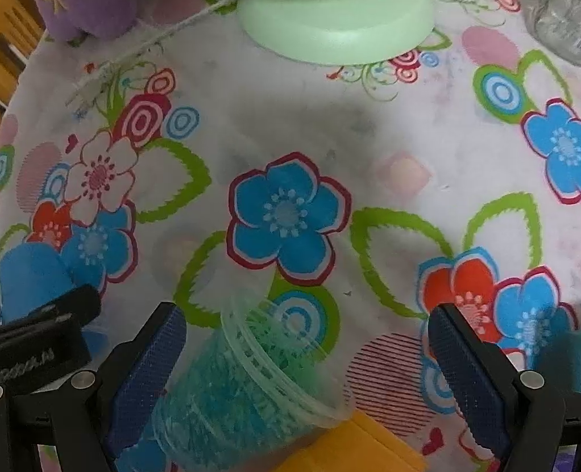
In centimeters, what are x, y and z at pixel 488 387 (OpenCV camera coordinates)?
(4.8, 3.8, 7.1)

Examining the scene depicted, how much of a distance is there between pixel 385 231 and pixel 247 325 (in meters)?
0.105

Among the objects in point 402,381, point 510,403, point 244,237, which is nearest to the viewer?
point 510,403

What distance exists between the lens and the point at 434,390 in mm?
177

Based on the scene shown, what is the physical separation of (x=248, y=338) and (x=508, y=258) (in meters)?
0.166

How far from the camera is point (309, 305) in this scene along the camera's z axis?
198 mm

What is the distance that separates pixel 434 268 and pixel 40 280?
23.5 cm

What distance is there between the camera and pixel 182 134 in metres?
0.236

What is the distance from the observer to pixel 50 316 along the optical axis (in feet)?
0.413

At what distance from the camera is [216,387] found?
5.15 inches

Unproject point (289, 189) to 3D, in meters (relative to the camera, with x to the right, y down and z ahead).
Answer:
(-0.001, -0.029, 0.216)

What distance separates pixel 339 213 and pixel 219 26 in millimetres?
199

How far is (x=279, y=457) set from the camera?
17.7 cm

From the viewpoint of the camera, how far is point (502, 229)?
19.5 cm

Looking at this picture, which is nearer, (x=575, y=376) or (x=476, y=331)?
(x=575, y=376)

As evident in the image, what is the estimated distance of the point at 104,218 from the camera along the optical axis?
22.6 cm

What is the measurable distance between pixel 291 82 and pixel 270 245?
12.1 cm

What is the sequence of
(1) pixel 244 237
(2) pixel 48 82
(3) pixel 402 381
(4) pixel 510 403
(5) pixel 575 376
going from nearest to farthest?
(4) pixel 510 403 < (5) pixel 575 376 < (3) pixel 402 381 < (1) pixel 244 237 < (2) pixel 48 82

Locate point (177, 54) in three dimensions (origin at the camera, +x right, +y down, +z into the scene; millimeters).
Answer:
(-98, -152, 257)

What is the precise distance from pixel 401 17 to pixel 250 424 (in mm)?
282

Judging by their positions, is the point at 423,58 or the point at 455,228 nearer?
the point at 455,228

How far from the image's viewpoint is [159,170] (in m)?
0.230

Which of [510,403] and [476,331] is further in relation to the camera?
[476,331]
